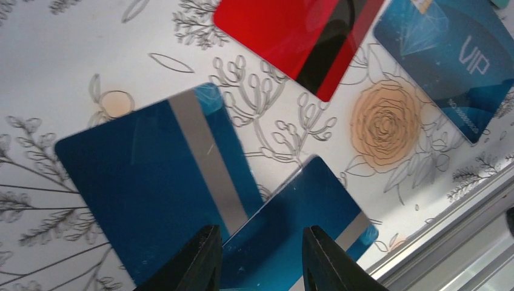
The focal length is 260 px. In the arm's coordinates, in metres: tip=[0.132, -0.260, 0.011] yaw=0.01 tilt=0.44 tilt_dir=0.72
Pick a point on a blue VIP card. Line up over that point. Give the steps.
Blue VIP card: pixel (156, 165)
Where the gripper would land: (255, 229)
Offset right in the picture ≈ -0.035 m
Offset up in the picture ≈ 0.029 m
Picture right, in the arm's axes = (cos(yaw), sin(yaw)) = (cos(0.01), sin(0.01)) = (1.000, 0.010)
Picture up, in the arm's axes = (-sin(yaw), cos(yaw)) = (-0.010, 1.000)
Move = offset right × picture right + offset up × picture up = -0.035 × (1.000, 0.010) + 0.029 × (-0.010, 1.000) = (-0.035, 0.029) m
Goal = tip + move = (0.132, -0.260) + (-0.035, 0.029) = (0.097, -0.231) m
Distance to move = √((-0.035)² + 0.029²) = 0.045 m
Lined up before moving (within 0.02 m)? 0.045 ≥ 0.02, so no
